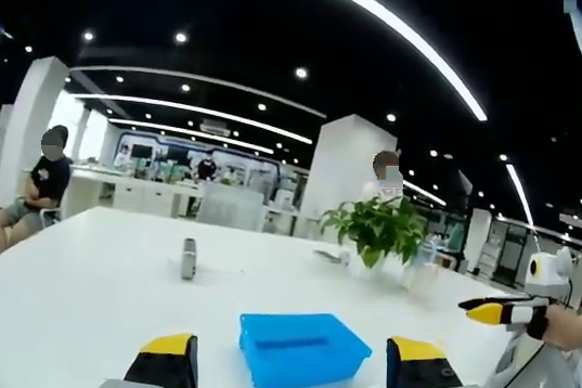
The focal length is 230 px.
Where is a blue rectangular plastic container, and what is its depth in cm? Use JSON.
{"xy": [293, 351], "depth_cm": 32.5}
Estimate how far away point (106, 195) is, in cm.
260.6
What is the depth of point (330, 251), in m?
1.155
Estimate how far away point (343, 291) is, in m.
0.651
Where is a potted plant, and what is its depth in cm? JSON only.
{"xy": [384, 228], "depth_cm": 71.7}
